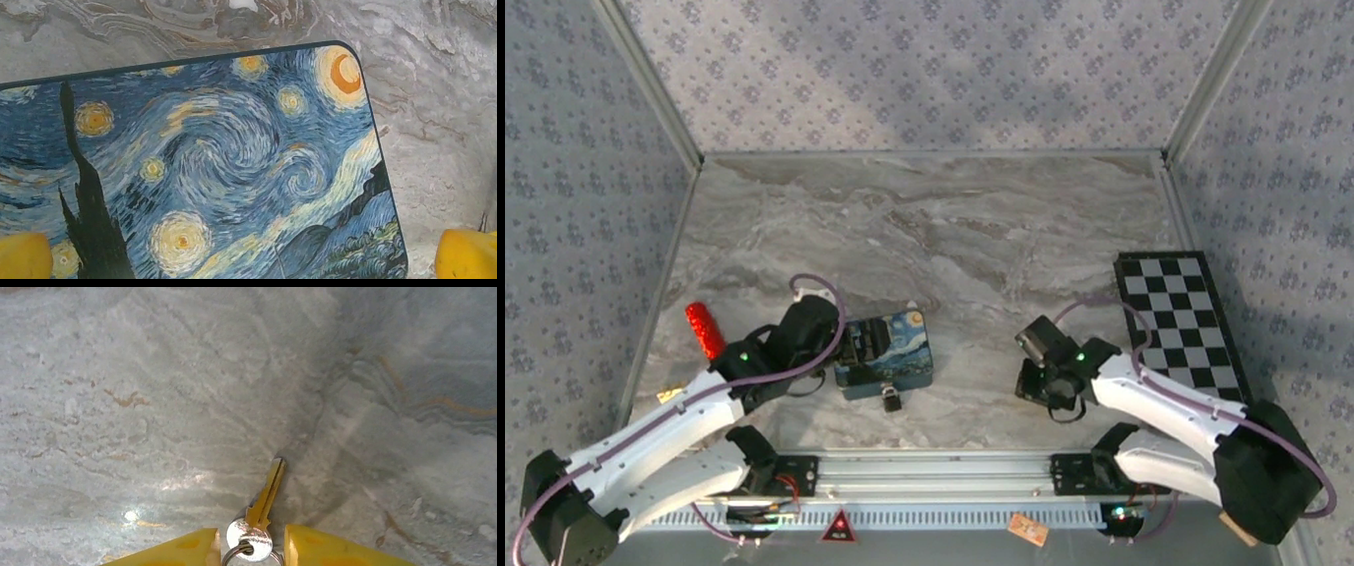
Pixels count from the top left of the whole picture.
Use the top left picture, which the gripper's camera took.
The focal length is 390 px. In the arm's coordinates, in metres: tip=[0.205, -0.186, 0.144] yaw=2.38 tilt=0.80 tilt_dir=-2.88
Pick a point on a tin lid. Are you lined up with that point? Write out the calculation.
Tin lid: pixel (213, 188)
Spot straight below the gripper: (168, 233)
Error right in the picture ≈ 0.017 m
Error up in the picture ≈ 0.016 m
Picture right, in the arm's axes = (cos(yaw), sin(yaw)) = (cos(2.38), sin(2.38)) = (-0.724, 0.690)
Picture up, in the arm's axes = (-sin(yaw), cos(yaw)) = (-0.690, -0.724)
Move = error right * picture right + error up * picture up = 0.017 * (-0.724, 0.690) + 0.016 * (-0.690, -0.724) = (-0.023, 0.000) m
Target = tip + move = (0.205, -0.186) + (-0.023, 0.000) = (0.182, -0.186) m
Length of the move = sqrt((-0.023)^2 + 0.000^2) = 0.023 m
Lined up (within 0.02 m)? 0.023 >= 0.02, so no
